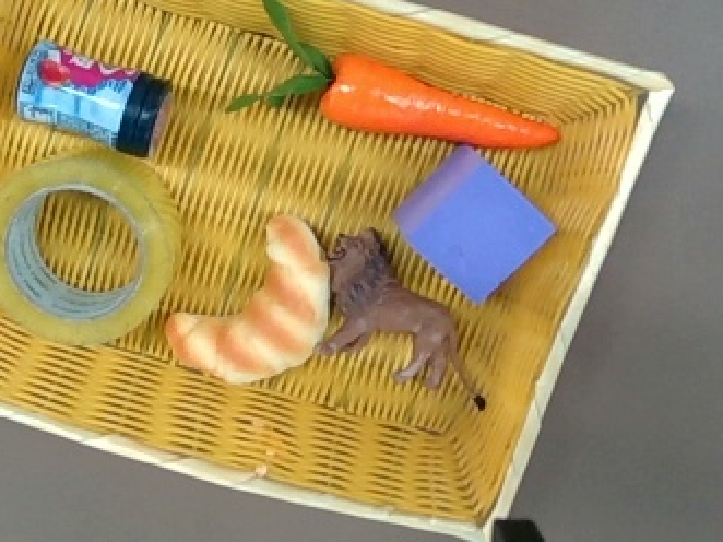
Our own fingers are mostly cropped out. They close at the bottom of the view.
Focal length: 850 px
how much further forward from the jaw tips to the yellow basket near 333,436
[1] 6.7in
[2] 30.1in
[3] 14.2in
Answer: 3
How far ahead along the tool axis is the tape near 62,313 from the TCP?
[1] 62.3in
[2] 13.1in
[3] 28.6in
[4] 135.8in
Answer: 2
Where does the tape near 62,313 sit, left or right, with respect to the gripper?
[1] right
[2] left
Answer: 2
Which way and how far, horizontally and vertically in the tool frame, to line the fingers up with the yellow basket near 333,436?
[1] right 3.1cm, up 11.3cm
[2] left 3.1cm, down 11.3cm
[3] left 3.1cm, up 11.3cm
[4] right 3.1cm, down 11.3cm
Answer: 4
